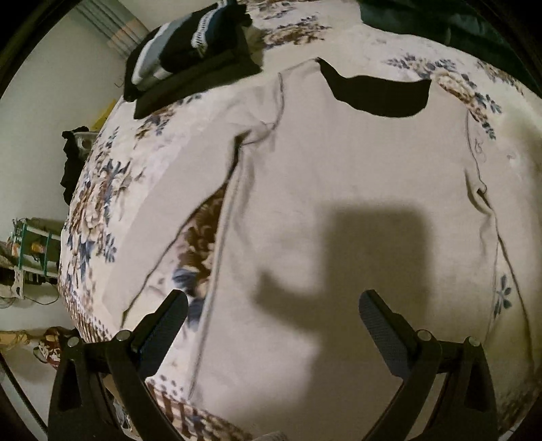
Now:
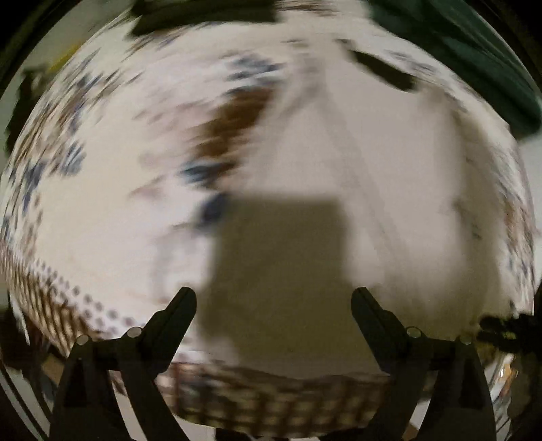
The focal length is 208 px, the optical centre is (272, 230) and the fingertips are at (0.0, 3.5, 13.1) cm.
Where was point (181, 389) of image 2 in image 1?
[186, 420]
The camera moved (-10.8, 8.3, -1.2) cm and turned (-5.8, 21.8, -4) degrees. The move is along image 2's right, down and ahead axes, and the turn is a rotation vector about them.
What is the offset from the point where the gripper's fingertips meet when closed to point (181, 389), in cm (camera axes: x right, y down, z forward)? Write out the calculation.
Match in image 1: (186, 420)
Lens distortion: too large to triangulate
Estimated depth ≈ 15.4 cm
Right of the camera ≈ -9.5 cm
Down from the camera ≈ 16.7 cm
Offset = (right, down, depth) − fingertips = (-9.5, 16.7, 15.4) − (0.0, 3.5, 13.1) = (-9.5, 13.2, 2.3) cm
Is that point where the fingertips would close? no
